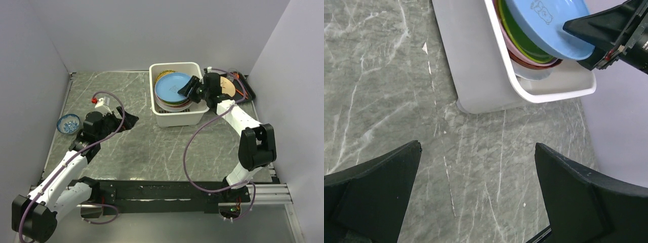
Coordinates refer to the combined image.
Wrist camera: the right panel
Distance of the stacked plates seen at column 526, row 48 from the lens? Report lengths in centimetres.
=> about 30.7 cm
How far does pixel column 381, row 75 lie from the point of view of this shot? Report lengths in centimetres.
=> about 30.9 cm
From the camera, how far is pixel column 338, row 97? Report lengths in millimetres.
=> about 267 mm
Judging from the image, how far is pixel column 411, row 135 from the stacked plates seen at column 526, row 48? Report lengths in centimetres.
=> about 22.8 cm
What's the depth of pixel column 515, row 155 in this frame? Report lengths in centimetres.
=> about 45.6 cm
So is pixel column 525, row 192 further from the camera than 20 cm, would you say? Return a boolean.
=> true
